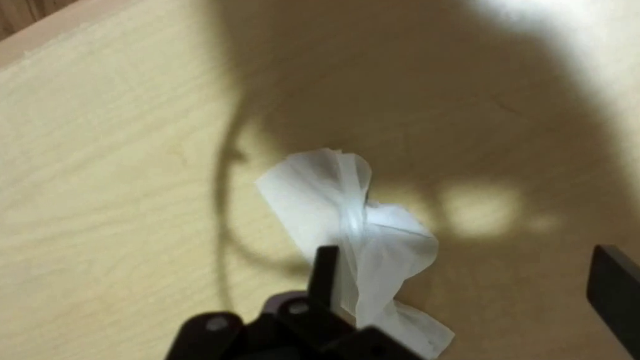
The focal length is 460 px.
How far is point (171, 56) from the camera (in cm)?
30.5
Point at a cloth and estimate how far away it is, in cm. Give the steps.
Position in the image: (388, 256)
Edges: (308, 151), (436, 358)
Size in pixels = √((436 - 308)² + (358 - 151)²) = 243 px
Real size ≈ 16.1 cm
Depth = focal length · real size / size in pixels = 460 · 16.1 / 243 = 30.5 cm
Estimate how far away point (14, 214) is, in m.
0.347
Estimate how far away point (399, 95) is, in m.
0.285
